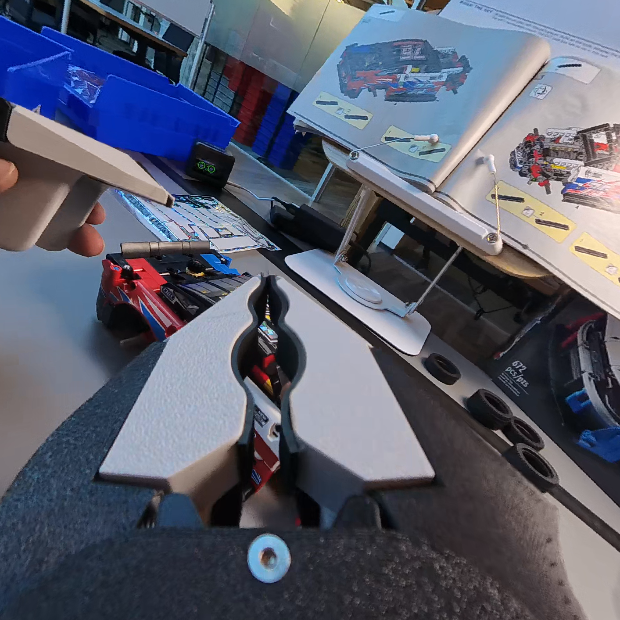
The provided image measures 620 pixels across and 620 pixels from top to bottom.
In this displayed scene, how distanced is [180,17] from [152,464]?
3.462 m

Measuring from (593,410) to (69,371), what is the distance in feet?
1.755

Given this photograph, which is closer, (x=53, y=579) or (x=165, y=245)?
(x=53, y=579)

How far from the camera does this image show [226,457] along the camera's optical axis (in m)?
0.067

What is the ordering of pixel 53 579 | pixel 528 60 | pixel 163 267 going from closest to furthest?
pixel 53 579 < pixel 163 267 < pixel 528 60

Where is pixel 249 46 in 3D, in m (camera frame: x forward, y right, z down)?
(4.458, -0.790, -3.355)

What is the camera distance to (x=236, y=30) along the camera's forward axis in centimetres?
448.9

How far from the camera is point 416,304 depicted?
1.740 ft

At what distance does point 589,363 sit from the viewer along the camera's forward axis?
0.454m

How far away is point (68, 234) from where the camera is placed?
17.9 centimetres

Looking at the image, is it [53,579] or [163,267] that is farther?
[163,267]

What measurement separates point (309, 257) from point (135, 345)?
0.362 m

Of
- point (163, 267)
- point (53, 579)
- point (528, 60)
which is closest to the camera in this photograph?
point (53, 579)

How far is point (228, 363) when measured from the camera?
0.286 feet

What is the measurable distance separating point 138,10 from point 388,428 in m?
6.393

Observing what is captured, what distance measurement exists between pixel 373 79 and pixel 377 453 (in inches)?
20.77

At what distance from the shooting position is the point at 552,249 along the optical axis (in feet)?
1.311

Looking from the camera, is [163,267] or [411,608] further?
[163,267]

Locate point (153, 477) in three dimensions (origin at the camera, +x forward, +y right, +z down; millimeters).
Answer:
(61, -28, 30)

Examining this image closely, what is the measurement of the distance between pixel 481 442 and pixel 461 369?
478 mm

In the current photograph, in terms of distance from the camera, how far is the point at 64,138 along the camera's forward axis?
13.5 centimetres

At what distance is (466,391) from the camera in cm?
46.6

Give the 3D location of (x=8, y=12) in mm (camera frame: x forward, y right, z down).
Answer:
(2497, -2332, -2301)
